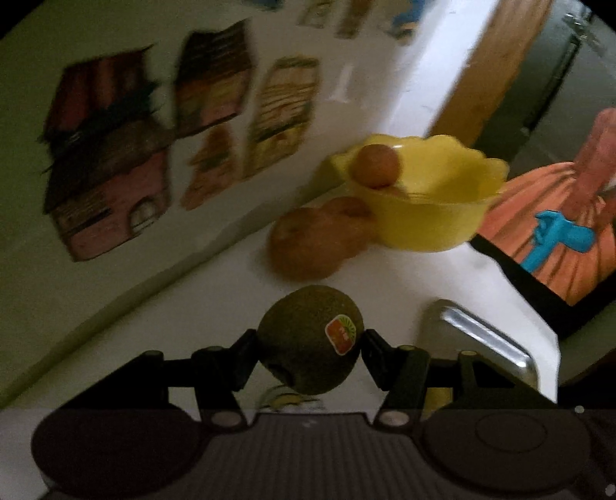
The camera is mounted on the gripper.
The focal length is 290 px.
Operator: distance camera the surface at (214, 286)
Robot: 24cm.
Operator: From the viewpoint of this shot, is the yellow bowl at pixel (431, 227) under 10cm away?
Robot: no
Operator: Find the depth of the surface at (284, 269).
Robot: 25cm, roughly.
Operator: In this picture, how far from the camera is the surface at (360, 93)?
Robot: The camera is 28cm from the surface at (360, 93).
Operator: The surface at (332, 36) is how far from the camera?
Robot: The depth is 17cm.
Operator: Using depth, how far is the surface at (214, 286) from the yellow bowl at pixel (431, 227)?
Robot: Just about 22cm.
